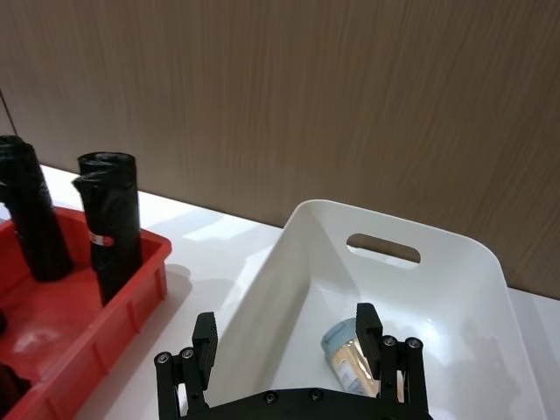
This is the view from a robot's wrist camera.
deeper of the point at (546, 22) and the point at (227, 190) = The point at (227, 190)
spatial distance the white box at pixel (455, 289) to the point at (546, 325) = 15.6 cm
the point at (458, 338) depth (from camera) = 33.6 cm
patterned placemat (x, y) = Patterned placemat not found
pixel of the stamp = Stamp not visible
